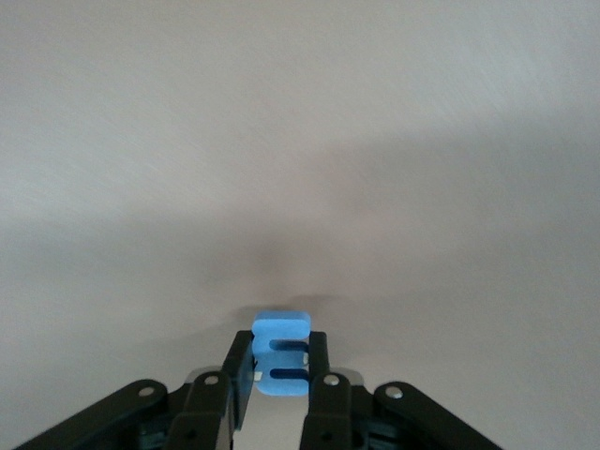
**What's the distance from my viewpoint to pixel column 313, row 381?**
12.4 cm

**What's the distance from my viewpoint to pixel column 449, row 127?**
15.4 cm

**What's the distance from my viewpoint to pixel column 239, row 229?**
16.4 cm

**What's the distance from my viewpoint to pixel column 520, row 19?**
14.5 cm

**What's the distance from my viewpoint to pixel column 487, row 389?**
17.6 cm

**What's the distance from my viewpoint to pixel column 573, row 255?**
16.3 cm

